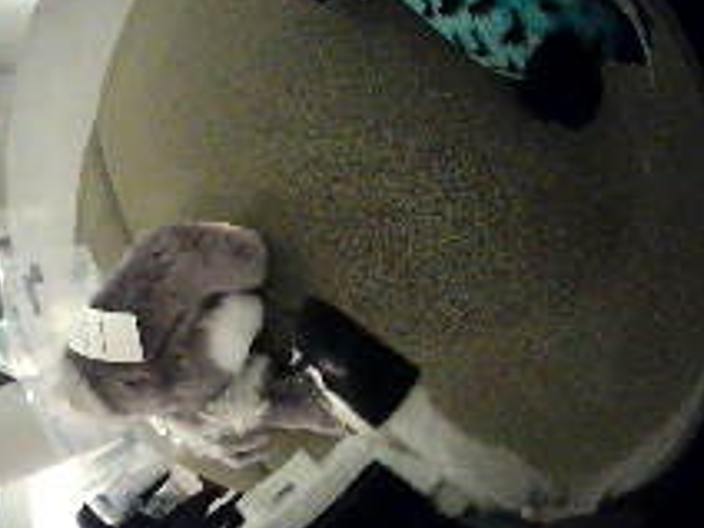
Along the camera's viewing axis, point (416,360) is 13.3 centimetres out.
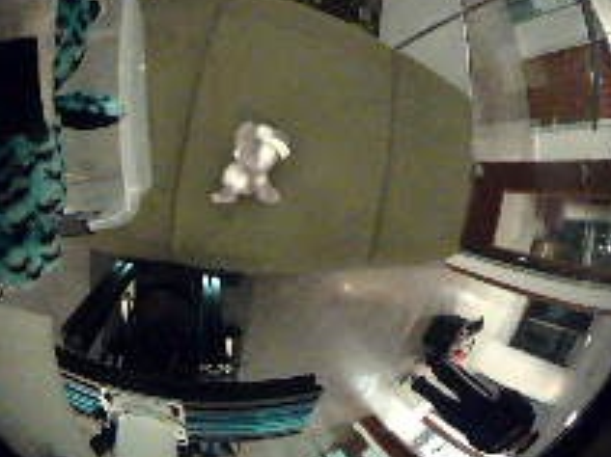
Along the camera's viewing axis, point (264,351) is 125.5 centimetres out.
